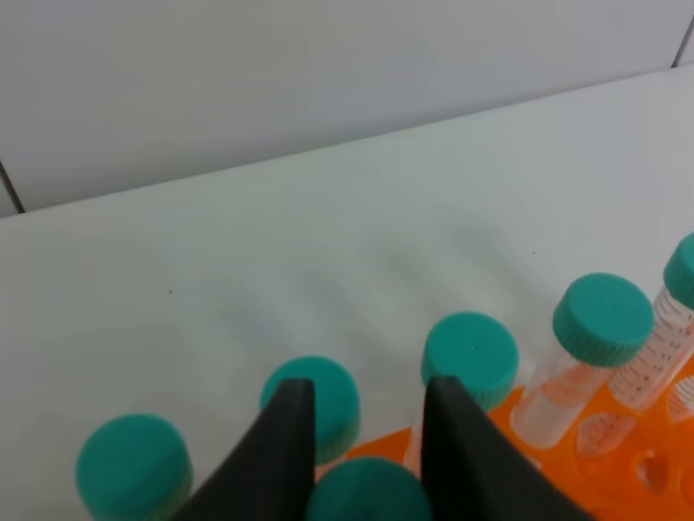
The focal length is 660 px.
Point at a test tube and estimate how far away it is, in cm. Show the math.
Pixel: (369, 492)
Endpoints: (315, 488), (422, 488)
Apparent span = 422 - 315 = 107 px
Real span ≈ 1.6 cm
Depth = focal length * real span / apparent span = 660 * 1.6 / 107 = 9.9 cm
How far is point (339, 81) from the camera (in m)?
0.34
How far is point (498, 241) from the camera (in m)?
0.32
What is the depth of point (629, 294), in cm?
15.3
